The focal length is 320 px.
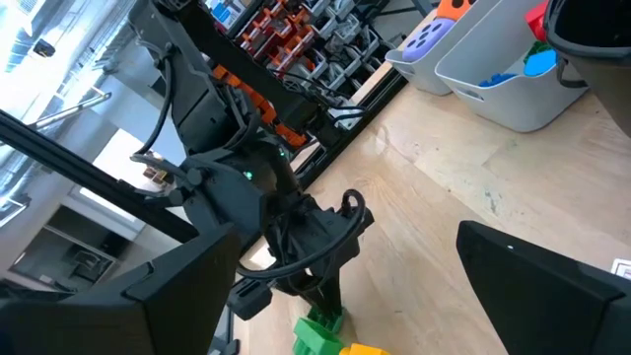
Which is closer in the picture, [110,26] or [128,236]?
[110,26]

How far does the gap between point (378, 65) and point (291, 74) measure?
2.011 feet

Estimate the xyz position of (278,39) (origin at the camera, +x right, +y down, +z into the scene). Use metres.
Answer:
(-0.261, -0.959, 2.175)

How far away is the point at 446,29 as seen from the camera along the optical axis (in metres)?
0.471

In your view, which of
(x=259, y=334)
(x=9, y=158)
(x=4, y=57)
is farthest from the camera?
(x=9, y=158)

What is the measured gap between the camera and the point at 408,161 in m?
0.479

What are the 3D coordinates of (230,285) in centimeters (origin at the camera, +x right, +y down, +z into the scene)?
(-2.7, 3.2, 9.8)

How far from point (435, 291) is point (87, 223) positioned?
538.3 cm

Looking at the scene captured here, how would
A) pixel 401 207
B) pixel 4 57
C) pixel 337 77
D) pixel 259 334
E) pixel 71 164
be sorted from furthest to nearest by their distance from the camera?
pixel 4 57
pixel 337 77
pixel 71 164
pixel 259 334
pixel 401 207

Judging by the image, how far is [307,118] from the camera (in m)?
0.618

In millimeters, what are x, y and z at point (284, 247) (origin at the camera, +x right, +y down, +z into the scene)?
(-31, 65, 310)

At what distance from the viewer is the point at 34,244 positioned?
4205 millimetres

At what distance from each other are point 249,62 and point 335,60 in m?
1.819

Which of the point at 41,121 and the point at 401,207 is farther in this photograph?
the point at 41,121

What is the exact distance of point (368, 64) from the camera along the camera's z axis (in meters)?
2.205

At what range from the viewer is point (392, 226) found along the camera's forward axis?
0.419 metres

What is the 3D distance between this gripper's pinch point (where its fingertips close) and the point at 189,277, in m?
0.054

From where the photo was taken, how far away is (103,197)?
601 millimetres

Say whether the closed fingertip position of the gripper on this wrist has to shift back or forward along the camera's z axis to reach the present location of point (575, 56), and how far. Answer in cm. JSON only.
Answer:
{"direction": "forward", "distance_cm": 8.5}

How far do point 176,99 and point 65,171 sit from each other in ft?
1.324

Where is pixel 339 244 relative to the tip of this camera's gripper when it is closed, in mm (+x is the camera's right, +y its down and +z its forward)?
(9, 36, 163)

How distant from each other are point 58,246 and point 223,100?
5.400 m

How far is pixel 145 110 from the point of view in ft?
15.304

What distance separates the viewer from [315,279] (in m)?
0.309

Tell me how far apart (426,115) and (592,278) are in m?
0.485

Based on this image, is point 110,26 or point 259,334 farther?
point 110,26

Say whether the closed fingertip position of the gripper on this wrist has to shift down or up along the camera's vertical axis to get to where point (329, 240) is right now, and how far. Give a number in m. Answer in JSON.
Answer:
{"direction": "down", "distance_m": 0.035}
